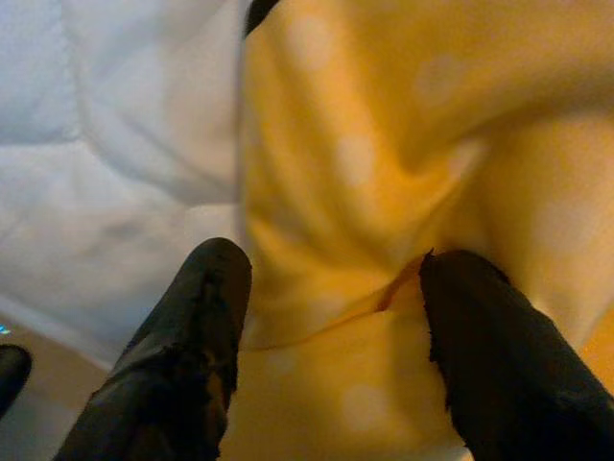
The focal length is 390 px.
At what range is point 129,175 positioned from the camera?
0.12 m

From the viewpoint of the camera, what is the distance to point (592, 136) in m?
0.07

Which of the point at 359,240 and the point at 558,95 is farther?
the point at 359,240

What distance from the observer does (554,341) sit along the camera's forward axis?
64mm

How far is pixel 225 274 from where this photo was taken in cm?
8.4

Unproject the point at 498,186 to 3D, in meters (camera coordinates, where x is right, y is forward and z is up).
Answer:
(0.040, 0.081, 0.009)

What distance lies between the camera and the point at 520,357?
0.06m

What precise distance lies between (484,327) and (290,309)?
0.05 metres

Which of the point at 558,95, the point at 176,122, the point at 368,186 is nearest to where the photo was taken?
the point at 558,95

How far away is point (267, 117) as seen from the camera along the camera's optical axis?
3.84 inches

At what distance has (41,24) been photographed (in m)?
0.10

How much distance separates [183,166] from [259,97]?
3.5 cm

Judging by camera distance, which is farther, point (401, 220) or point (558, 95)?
point (401, 220)

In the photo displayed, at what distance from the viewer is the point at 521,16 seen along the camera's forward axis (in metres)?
0.07

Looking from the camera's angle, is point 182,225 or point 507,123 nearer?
point 507,123

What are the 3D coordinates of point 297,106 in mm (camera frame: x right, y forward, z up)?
(-2, 90, 28)

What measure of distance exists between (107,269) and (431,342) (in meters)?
0.10

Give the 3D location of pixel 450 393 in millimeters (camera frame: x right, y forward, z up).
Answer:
(30, 81, -34)

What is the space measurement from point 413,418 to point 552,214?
0.173 ft

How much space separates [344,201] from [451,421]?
0.173 feet

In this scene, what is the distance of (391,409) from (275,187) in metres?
0.06

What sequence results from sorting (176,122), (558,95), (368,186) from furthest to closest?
1. (176,122)
2. (368,186)
3. (558,95)

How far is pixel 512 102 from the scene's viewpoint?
0.07 meters
